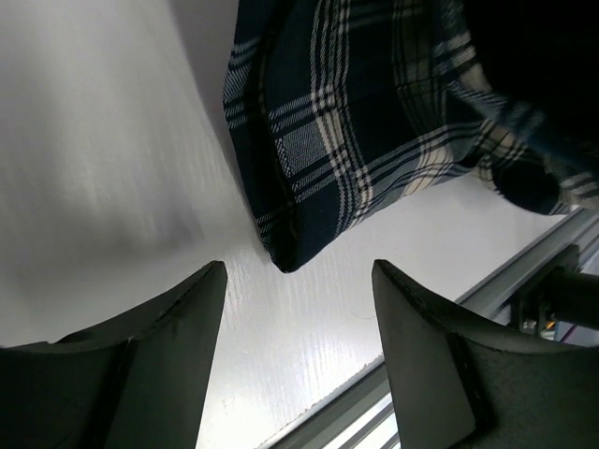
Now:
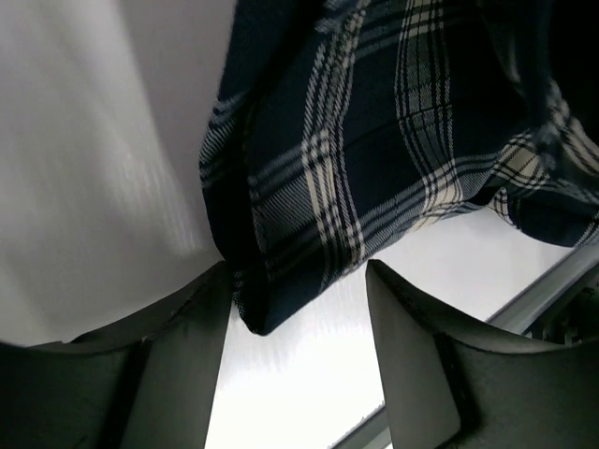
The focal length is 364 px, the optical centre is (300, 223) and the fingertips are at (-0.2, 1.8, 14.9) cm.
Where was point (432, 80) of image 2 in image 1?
[429, 56]
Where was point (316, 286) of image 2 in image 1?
[335, 221]
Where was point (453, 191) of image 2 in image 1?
[444, 152]
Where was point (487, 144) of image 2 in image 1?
[475, 113]
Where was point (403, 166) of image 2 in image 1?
[402, 125]
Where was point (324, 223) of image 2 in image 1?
[336, 162]
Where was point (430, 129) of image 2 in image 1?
[425, 97]
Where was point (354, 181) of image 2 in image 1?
[359, 133]
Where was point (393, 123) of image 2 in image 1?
[392, 89]
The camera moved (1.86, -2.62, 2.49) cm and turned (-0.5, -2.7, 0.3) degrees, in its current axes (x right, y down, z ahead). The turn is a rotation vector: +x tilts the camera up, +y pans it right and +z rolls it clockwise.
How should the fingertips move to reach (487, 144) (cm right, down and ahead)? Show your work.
In image 1: (475, 113)
Lens distortion: small
Corrected for the turn = (475, 113) rotated by (0.5, 2.7, -0.3) degrees = (497, 106)
Disparity in y = 106 - 144 = -38 px
Pixels from centre = 106 - 223 = -117 px
Depth = (focal length * move down - pixels from centre * move ahead) / disparity = (364 * (-2.62) - (-117) * 2.49) / (-38) = (-953.68 - (-291.33)) / (-38) = -662.35 / (-38) = 17.4 cm
Right of the camera = (x - centre x) * depth / focal length = (487 - 300) * 17.4 / 364 = 8.9 cm
Down from the camera = (y - centre y) * depth / focal length = (144 - 223) * 17.4 / 364 = -3.8 cm
Offset = (right, down, depth) - fingertips = (8.9, -3.8, 17.4) - (-0.2, 1.8, 14.9) = (9.1, -5.6, 2.5) cm
Between the fingers? no
